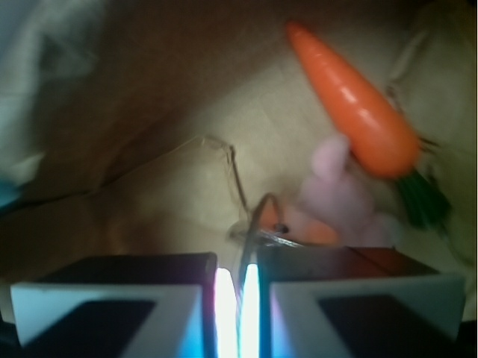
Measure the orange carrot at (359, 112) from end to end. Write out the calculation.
Actual span ≈ 10.0 cm
Opposite edges: (287, 25), (408, 172)
Span in the image = √((408 − 287)² + (172 − 25)²) = 190 px
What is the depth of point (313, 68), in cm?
12.4
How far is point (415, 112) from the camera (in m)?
0.127
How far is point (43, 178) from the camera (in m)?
0.108
